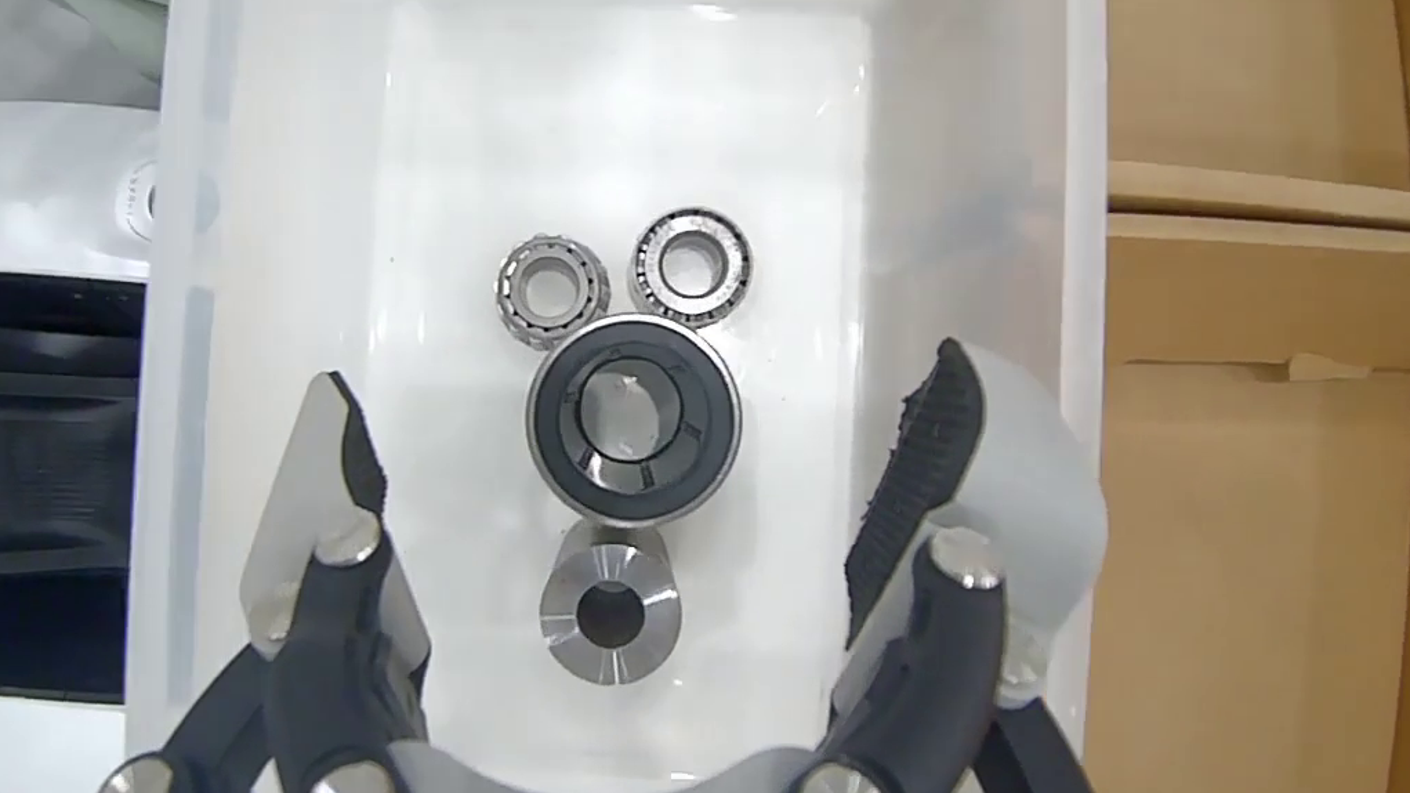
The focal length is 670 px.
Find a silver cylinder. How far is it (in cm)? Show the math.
Position in the image: (609, 609)
Edge pixels: (542, 598), (681, 612)
Apparent span = √((681 − 542)² + (612 − 598)²) = 140 px
True span ≈ 3.7 cm
Distance from the camera = focal length × true span ÷ apparent span = 670 × 3.7 ÷ 140 = 17.7 cm
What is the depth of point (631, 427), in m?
0.167
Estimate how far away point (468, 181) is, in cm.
22.6
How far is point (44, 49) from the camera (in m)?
0.814
